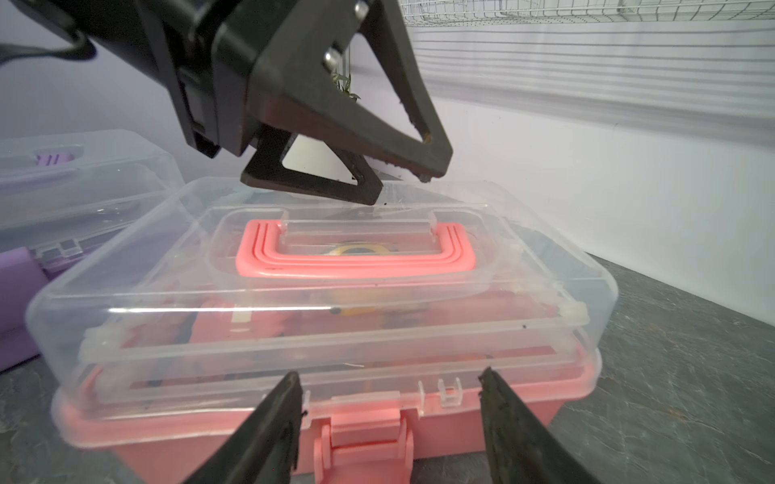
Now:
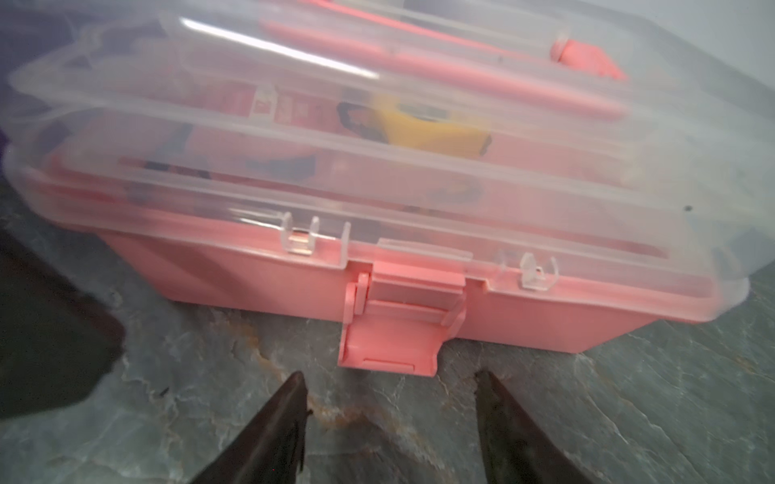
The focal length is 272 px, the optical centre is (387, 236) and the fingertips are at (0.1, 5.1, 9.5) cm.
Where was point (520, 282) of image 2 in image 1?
[440, 403]
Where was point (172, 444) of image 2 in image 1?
out of view
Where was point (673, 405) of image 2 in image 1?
[621, 472]
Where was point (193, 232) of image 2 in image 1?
[194, 428]
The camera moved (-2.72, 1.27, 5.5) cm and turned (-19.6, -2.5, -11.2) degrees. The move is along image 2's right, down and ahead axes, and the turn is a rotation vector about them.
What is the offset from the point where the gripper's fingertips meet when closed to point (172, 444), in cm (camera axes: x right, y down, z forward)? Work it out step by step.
Match in image 1: out of view, so can't triangulate
Depth by eye ≈ 10.9 cm
Right of the camera ≈ -8.6 cm
Down from the camera ≈ 7.8 cm
Offset = (right, down, depth) - fingertips = (-8.6, 7.8, 10.9) - (0.1, 5.1, 9.5) = (-8.7, 2.7, 1.4) cm
Would the fingertips close on that exact spot? no
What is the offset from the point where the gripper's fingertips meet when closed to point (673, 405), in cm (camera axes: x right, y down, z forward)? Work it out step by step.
Match in image 1: (621, 472)
Lens distortion: small
With the camera's turn undone = (621, 472) rotated by (19.6, 2.5, 11.2) degrees = (556, 379)
Parallax in x = 556 - 673 = -117 px
Pixels from centre = 556 - 387 = 169 px
Depth = (focal length * move right - pixels from centre * move ahead) / parallax = (272 * (-2.72) - 169 * 5.5) / (-117) = (-739.84 - 929.5) / (-117) = -1669.34 / (-117) = 14.3 cm
Right of the camera ≈ 15.1 cm
Down from the camera ≈ 8.3 cm
Offset = (right, down, depth) - fingertips = (15.1, 8.3, 14.3) - (0.1, 5.1, 9.5) = (15.0, 3.2, 4.8) cm
Would the fingertips close on that exact spot? no
